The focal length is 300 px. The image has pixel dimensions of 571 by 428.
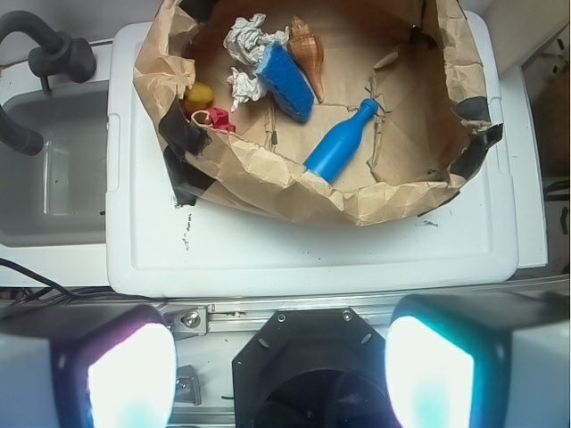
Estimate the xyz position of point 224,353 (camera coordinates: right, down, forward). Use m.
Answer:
(-0.048, 0.139, 0.298)

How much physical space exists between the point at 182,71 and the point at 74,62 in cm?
20.8

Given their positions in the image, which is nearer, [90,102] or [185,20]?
[185,20]

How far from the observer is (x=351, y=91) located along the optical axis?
294 mm

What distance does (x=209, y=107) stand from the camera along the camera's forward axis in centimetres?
29.0

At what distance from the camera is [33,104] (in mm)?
348

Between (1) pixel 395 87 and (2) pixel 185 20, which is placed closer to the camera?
(2) pixel 185 20

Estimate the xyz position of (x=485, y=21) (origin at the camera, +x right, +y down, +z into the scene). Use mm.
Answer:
(239, -219, 294)

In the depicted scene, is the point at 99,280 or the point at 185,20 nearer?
the point at 185,20

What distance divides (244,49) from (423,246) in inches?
9.87

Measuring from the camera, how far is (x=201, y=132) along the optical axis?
197mm

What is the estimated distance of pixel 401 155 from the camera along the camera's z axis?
0.282m

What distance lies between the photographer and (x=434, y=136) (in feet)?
0.881

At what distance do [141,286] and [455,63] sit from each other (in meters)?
0.324

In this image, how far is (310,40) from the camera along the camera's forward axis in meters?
0.274

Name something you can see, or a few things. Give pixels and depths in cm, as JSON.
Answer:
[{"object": "blue sponge", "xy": [285, 82], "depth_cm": 24.8}]

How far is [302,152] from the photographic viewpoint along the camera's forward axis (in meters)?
0.292

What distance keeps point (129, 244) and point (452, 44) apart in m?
0.320
